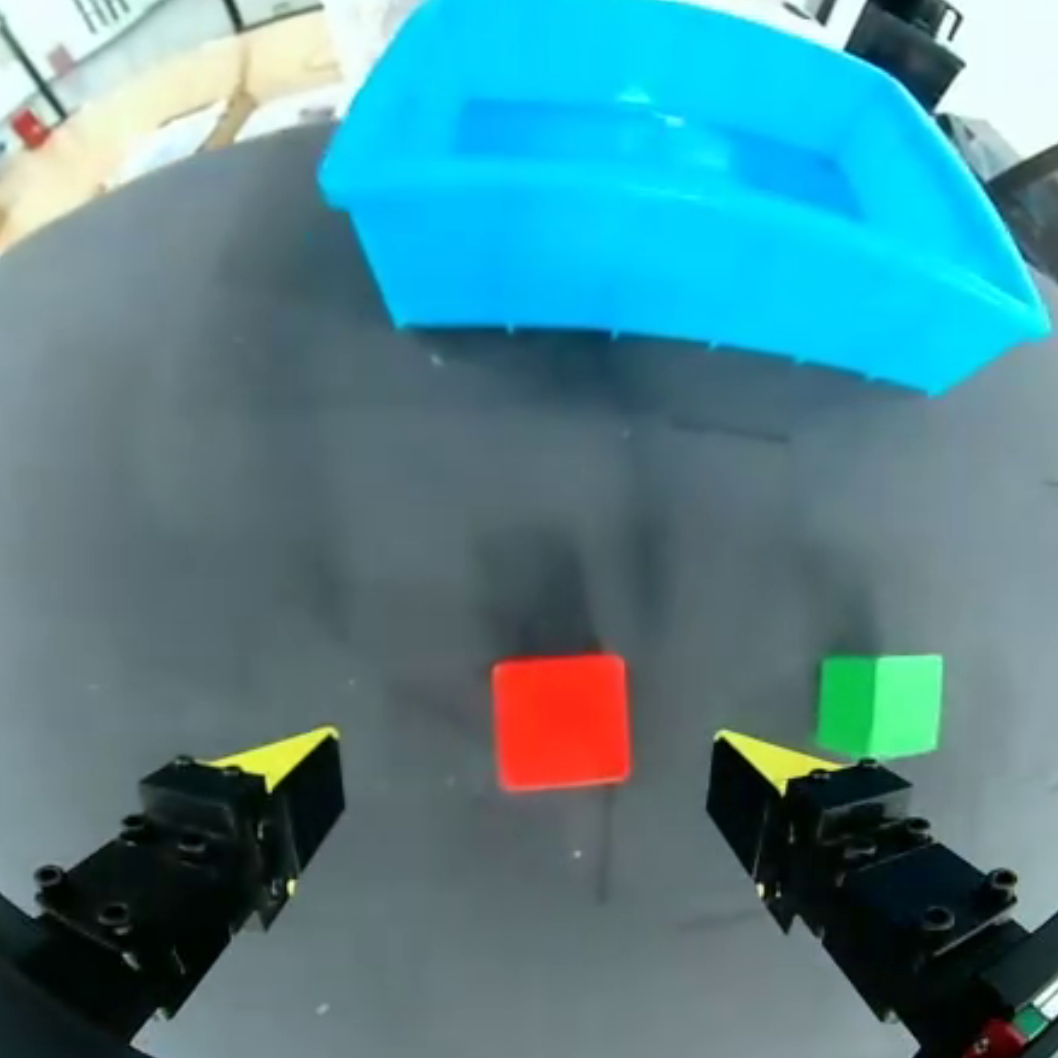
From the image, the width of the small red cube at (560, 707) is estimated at 3.0 cm.
